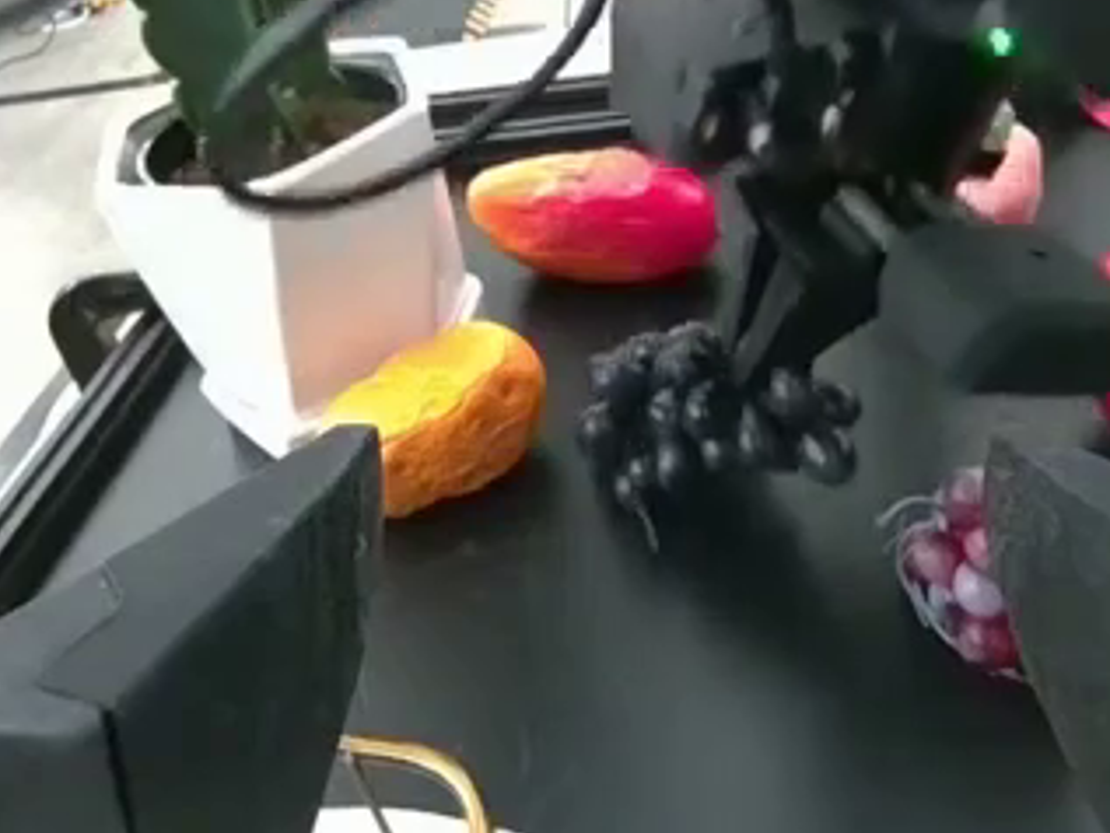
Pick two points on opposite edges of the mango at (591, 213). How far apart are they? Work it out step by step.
True size: about 5.9 cm
Edges: (591, 152), (591, 281)
Size in the image = 281 - 152 = 129 px
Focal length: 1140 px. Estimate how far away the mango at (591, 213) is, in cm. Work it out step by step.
Depth = focal length * true size / size in the image = 1140 * 5.9 / 129 = 52.1 cm
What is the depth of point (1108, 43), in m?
0.21
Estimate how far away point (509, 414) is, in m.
0.42
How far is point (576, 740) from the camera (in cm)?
35.0
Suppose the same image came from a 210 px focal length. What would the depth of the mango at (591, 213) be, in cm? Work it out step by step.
Depth = focal length * true size / size in the image = 210 * 5.9 / 129 = 9.6 cm
